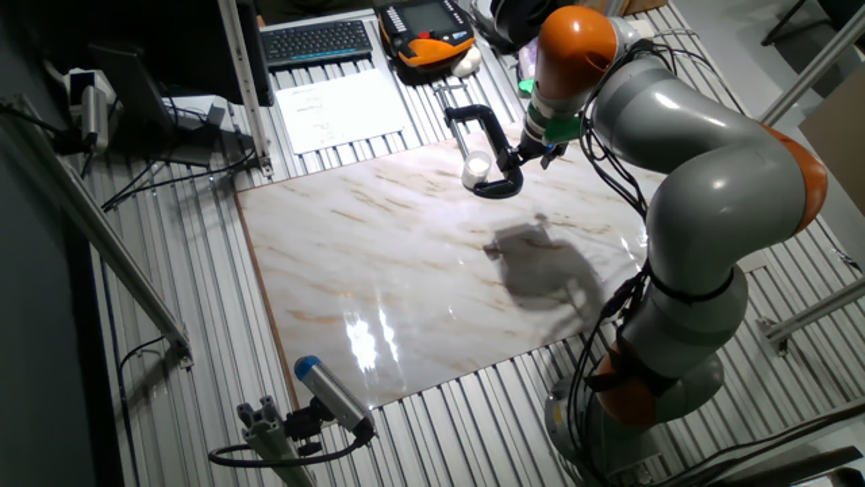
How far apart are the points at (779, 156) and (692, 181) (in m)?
0.106
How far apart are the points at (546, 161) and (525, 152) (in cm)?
10.1
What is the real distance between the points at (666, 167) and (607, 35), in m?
0.252
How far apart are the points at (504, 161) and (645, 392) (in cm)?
53.9
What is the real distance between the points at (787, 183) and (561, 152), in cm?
62.2
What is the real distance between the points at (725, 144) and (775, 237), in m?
0.136
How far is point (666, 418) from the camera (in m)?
0.955
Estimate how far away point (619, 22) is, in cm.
100.7
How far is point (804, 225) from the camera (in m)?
0.732
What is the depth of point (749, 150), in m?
0.728
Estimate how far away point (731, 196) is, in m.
0.693
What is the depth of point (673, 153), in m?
0.830
